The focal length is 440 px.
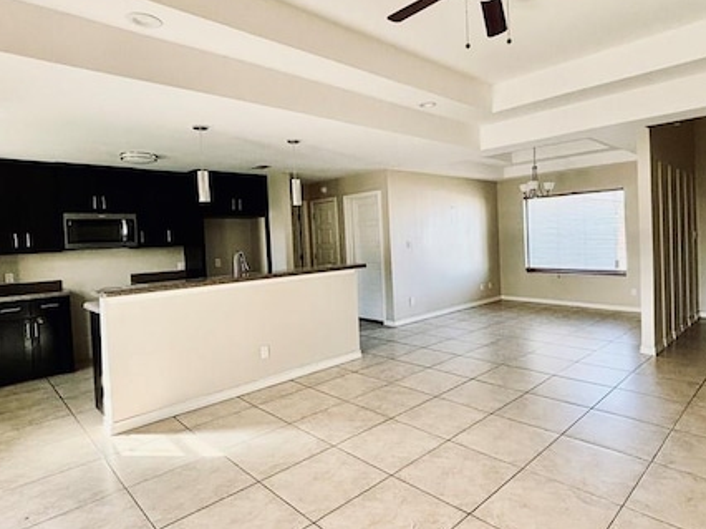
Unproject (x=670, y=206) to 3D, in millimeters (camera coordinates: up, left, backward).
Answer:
(715, -3903, -4957)

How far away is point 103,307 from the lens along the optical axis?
11.8 ft

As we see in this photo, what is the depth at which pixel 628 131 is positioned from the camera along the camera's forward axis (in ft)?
13.7

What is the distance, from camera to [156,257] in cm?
662

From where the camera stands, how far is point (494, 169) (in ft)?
24.5

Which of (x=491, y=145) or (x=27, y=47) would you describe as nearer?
(x=27, y=47)

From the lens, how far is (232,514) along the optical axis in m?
2.45

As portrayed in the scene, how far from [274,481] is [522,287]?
6588 mm

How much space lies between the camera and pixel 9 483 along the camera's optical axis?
9.82 feet

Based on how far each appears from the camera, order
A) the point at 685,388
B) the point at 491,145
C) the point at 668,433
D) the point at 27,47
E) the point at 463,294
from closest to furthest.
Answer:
the point at 27,47, the point at 668,433, the point at 685,388, the point at 491,145, the point at 463,294

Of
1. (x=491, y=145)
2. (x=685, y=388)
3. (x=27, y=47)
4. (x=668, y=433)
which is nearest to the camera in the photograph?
(x=27, y=47)

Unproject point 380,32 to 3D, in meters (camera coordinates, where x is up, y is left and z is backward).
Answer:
(1.64, -0.21, -3.00)

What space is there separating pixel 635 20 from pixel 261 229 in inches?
234

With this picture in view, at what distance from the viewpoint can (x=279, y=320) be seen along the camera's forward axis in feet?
15.0

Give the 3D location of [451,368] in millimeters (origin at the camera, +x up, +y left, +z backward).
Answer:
(-1083, -1061, -4569)

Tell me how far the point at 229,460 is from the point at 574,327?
4874mm

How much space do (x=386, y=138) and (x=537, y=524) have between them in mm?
3472

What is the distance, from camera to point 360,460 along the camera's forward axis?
2881mm

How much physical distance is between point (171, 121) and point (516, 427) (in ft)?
11.7

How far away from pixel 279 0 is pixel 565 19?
1.90m

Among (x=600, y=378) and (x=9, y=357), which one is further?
(x=9, y=357)

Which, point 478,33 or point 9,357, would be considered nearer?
point 478,33

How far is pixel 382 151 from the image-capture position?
201 inches
